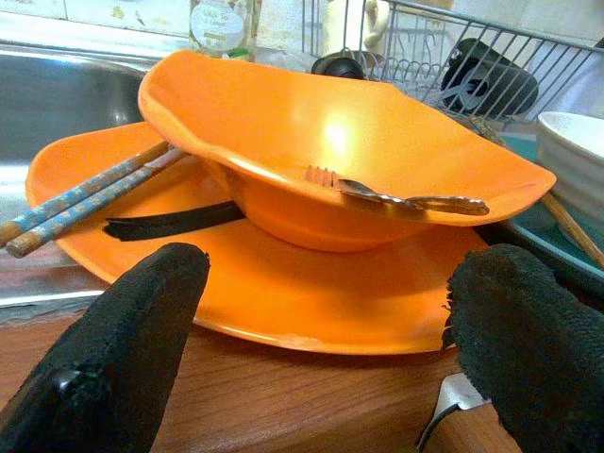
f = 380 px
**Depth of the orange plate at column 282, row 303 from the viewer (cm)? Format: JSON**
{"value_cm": 14.9}

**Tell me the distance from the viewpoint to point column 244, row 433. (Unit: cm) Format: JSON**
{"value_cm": 11.5}

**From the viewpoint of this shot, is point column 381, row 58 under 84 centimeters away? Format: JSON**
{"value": true}

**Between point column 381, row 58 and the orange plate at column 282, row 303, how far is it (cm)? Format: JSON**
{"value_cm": 44.3}

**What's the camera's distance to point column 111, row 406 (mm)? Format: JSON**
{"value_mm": 59}

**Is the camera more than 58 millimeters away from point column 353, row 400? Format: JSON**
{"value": true}

